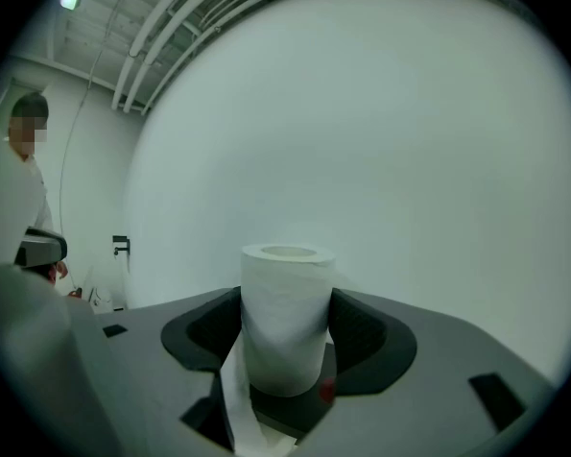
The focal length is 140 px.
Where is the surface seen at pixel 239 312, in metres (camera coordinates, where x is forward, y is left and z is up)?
(0.088, 0.031, -0.057)

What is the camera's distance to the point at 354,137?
0.110m

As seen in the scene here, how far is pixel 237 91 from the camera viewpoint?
200 mm

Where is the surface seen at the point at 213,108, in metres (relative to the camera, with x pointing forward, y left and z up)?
(0.232, 0.154, 0.252)

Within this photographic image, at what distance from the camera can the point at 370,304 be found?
63 mm

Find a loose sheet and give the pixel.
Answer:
(235, 399)

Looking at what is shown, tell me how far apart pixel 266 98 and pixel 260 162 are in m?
0.112

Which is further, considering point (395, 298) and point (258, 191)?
point (258, 191)

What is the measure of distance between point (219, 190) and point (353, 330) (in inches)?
8.19

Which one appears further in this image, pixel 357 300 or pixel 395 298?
pixel 395 298

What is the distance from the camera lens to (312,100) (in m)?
0.131

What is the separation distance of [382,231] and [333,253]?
0.043 meters

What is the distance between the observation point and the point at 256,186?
15.7 cm

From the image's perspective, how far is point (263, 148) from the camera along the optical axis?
0.157 metres

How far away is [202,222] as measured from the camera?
20.2 centimetres

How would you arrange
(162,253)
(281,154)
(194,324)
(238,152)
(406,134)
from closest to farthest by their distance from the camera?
(194,324) → (406,134) → (281,154) → (238,152) → (162,253)

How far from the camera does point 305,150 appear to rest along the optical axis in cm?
13.2

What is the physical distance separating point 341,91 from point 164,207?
1.272 feet
